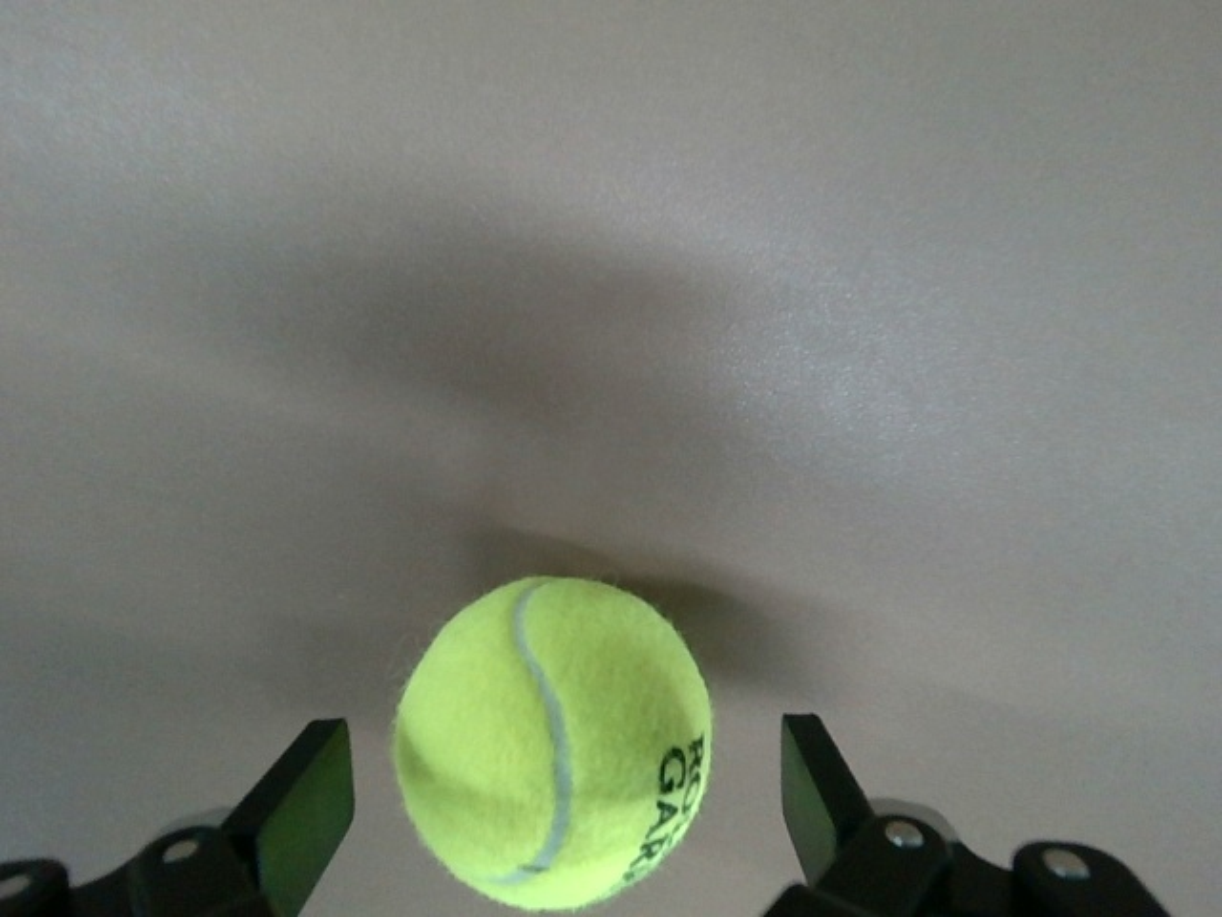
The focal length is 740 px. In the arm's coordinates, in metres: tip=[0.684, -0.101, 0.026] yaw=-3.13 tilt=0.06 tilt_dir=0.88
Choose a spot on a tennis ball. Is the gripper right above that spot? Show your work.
Tennis ball: at (554, 725)
Where the gripper would land: (566, 730)
Error right in the picture ≈ 0.001 m
Error up in the picture ≈ 0.017 m
Picture right, in the arm's axes = (cos(yaw), sin(yaw)) = (cos(-3.13), sin(-3.13)) = (-1.000, -0.012)
Picture up, in the arm's axes = (-sin(yaw), cos(yaw)) = (0.012, -1.000)
Move = error right × picture right + error up × picture up = 0.001 × (-1.000, -0.012) + 0.017 × (0.012, -1.000) = (-0.001, -0.017) m
New position = tip + move = (0.684, -0.101) + (-0.001, -0.017) = (0.683, -0.118) m
Distance to move = √((-0.001)² + (-0.017)²) = 0.017 m
Lined up (within 0.02 m)? 0.017 < 0.02, so yes
